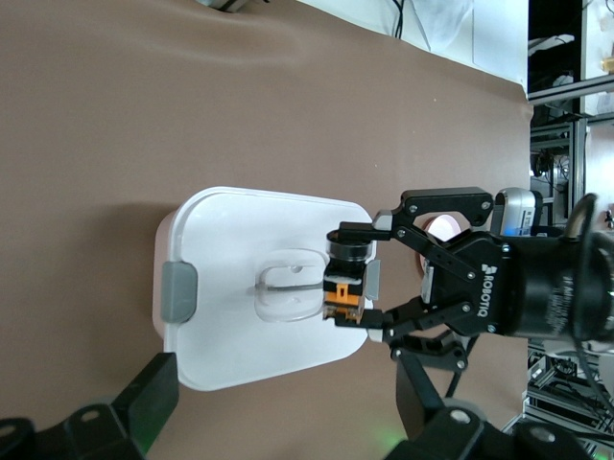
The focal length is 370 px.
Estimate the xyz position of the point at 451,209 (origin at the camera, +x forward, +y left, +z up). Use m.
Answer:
(0.280, -0.106, 0.019)

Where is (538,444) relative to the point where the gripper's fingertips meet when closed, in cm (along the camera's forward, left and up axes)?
(-7.3, -6.7, 1.0)

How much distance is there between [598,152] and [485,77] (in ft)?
3.76

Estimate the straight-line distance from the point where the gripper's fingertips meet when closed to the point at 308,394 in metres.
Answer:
0.61

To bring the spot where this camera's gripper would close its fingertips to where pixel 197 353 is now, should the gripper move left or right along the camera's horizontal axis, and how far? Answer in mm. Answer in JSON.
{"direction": "left", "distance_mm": 115}

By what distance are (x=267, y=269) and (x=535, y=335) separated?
0.30m

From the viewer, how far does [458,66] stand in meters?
1.00

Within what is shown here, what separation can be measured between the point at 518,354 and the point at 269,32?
1355 millimetres

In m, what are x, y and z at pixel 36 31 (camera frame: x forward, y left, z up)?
(0.430, 0.317, 0.236)

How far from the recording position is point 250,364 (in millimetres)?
458

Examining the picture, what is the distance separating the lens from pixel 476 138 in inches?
42.47

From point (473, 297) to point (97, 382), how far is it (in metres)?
0.48

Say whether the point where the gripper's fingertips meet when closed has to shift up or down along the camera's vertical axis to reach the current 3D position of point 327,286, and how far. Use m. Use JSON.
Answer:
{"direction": "up", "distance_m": 0.023}

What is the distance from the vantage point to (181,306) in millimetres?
393

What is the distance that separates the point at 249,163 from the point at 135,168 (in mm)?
179

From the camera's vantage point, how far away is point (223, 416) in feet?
1.98

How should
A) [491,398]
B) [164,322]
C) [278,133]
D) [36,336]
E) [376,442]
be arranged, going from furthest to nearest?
[491,398], [376,442], [278,133], [36,336], [164,322]

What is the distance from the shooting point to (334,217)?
0.54 m

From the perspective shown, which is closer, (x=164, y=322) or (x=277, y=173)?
(x=164, y=322)

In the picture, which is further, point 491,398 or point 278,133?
point 491,398

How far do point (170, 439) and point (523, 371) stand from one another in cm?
132.5

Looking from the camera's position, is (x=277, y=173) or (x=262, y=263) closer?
(x=262, y=263)

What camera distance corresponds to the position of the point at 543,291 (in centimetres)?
24.8

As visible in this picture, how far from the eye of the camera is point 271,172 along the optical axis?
642 mm

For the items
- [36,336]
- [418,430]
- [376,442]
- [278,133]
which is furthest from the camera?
[376,442]

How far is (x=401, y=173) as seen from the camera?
0.87m

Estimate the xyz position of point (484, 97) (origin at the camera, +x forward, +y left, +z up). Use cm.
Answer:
(110.1, -51.8, 40.8)
